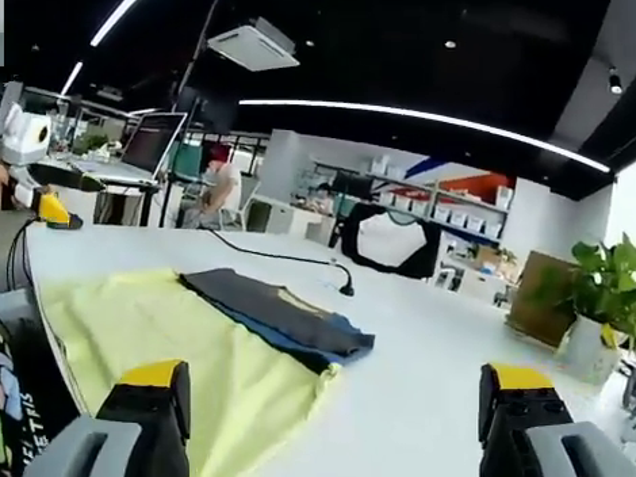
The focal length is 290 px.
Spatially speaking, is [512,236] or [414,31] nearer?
[414,31]

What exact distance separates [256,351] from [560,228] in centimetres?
562.6

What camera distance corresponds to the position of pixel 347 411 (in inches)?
9.85

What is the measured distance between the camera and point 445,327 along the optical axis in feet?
1.955

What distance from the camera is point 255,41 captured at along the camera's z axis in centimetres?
264.0

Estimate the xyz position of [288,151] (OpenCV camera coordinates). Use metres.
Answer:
(-0.667, -1.957, 6.192)

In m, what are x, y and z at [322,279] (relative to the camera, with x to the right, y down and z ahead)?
(0.012, 0.108, 0.743)

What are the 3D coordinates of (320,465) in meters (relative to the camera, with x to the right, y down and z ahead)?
(-0.002, 0.177, 0.171)

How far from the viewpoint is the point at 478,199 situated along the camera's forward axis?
14.936 feet

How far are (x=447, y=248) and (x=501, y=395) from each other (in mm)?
3271

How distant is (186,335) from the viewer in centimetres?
29.6

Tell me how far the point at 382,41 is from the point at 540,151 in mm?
3197

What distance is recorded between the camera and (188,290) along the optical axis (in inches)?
16.59

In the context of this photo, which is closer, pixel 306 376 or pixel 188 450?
pixel 188 450

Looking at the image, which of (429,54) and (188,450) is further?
(429,54)

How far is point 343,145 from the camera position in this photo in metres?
5.857

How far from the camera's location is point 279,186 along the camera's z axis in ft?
19.883

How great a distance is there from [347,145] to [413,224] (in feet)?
16.146

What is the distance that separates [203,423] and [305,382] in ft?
0.431

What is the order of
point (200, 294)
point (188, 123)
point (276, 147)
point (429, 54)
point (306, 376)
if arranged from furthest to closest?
point (276, 147) > point (429, 54) > point (188, 123) > point (200, 294) > point (306, 376)

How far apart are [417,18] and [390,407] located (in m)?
3.050

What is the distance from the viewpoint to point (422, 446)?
0.679 feet

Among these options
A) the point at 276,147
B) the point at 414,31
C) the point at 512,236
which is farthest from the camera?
the point at 276,147
